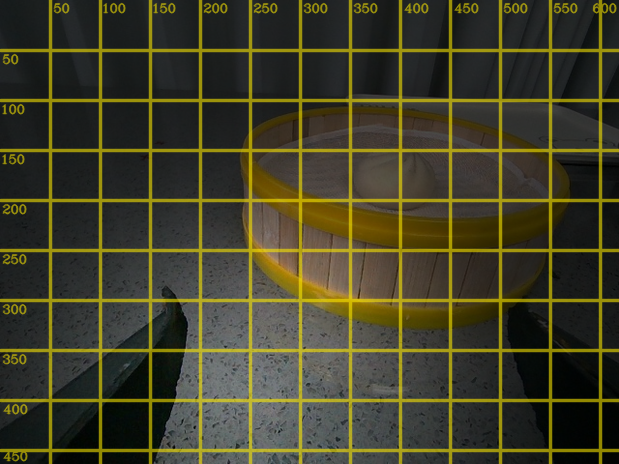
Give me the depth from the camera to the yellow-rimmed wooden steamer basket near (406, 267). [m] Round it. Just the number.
0.19
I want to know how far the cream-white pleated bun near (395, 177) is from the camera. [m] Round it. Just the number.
0.26
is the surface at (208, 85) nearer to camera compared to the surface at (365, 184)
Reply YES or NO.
NO
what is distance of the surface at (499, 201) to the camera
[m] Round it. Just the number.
0.29
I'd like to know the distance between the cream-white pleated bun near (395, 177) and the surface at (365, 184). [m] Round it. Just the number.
0.02
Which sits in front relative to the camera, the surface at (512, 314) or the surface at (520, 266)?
surface at (512, 314)
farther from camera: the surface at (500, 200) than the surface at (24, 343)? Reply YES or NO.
YES
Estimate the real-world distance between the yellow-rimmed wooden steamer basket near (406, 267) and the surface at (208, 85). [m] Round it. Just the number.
0.64
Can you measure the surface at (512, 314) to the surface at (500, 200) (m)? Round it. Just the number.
0.22
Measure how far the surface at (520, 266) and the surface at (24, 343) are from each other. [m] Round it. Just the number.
0.26
